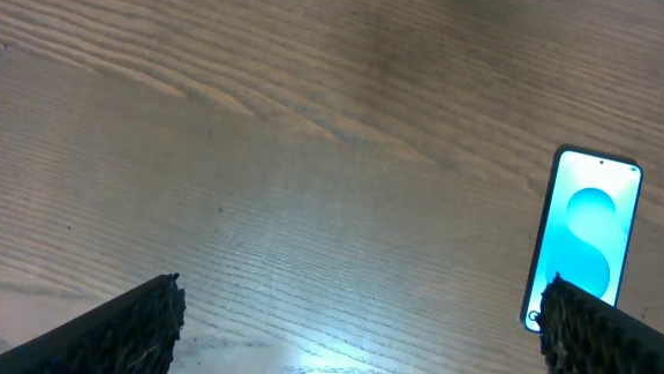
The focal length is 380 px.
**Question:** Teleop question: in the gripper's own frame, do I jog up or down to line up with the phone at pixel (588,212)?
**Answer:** down

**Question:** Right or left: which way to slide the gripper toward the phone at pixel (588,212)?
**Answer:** right

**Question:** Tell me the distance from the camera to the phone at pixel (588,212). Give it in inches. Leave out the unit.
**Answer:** 12.4

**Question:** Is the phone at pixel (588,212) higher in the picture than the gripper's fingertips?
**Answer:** yes

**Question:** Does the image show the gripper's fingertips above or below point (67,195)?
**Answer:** below

